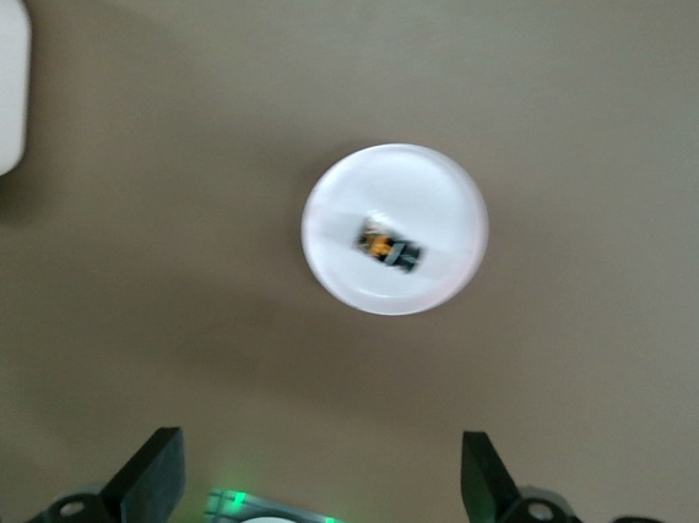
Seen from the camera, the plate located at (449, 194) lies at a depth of 48.7 cm.
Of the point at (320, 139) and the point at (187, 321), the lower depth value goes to the point at (320, 139).
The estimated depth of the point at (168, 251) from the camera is 53.6 cm.
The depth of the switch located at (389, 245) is 48.1 cm.
